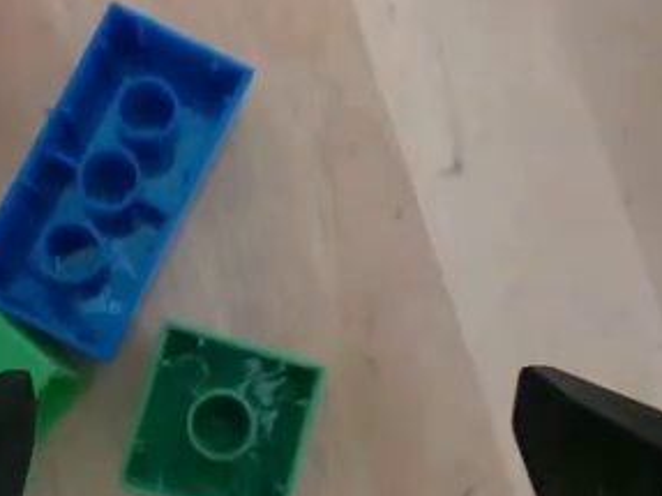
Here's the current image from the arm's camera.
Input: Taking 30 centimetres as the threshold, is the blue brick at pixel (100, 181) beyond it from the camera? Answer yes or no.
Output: No.
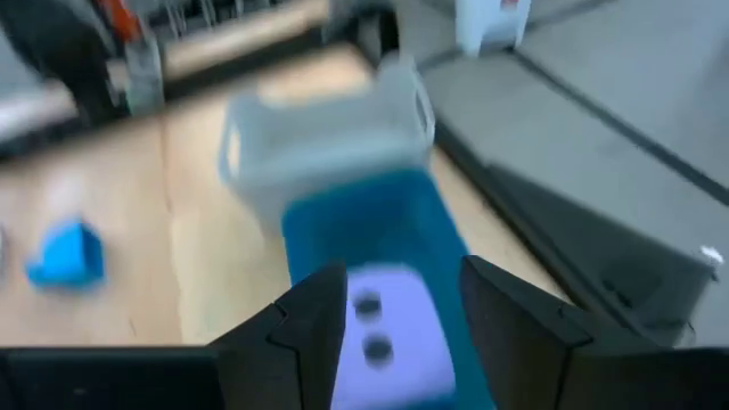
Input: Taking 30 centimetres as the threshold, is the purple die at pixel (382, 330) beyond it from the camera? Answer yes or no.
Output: No.
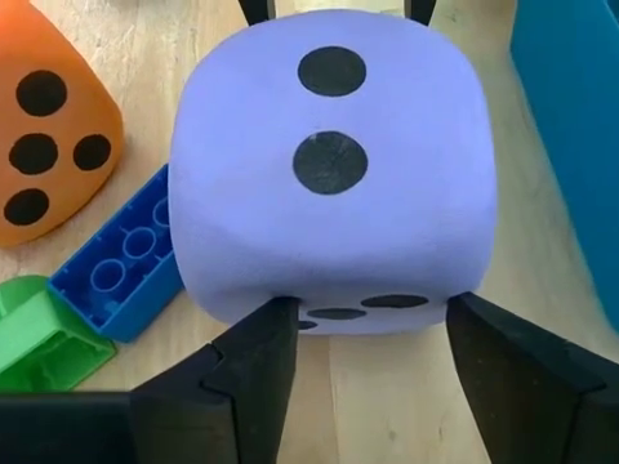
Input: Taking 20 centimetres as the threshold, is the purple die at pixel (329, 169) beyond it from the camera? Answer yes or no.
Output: No.
